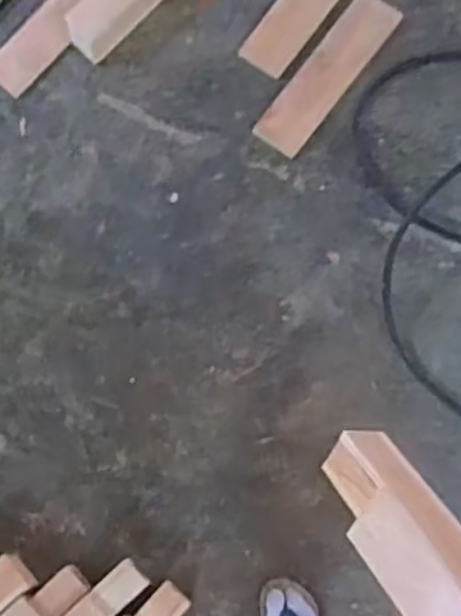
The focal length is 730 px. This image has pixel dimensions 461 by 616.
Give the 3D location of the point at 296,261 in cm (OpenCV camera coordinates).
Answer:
(12.6, -8.1, 154.5)

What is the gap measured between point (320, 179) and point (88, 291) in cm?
52.5

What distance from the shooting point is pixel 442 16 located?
1.73 metres

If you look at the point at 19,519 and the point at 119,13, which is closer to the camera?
the point at 19,519

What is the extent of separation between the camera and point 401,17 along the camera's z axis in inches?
68.48

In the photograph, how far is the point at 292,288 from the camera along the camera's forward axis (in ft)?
5.04

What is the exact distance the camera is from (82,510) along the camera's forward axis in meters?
1.43

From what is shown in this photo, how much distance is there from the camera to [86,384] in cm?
148.7

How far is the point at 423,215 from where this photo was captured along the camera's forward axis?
1632 millimetres

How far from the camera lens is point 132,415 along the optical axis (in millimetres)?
1482

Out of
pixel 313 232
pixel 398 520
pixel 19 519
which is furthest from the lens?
pixel 313 232

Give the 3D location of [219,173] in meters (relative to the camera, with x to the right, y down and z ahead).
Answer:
(-0.030, -0.263, 1.603)

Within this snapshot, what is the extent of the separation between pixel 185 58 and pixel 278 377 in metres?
0.71

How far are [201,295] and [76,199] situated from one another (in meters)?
0.34

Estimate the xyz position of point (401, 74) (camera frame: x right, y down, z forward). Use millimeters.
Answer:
(344, -464, 1712)

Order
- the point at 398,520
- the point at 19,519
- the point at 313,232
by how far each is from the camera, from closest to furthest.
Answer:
the point at 398,520 < the point at 19,519 < the point at 313,232

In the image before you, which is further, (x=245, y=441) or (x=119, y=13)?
(x=119, y=13)

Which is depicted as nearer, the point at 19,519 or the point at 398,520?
the point at 398,520

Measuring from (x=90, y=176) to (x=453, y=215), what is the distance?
2.471ft

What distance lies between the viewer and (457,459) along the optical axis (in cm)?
141.7

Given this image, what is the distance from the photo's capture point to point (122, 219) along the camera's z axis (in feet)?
5.22

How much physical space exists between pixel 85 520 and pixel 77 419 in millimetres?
209

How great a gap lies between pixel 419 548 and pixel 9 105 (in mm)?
1324
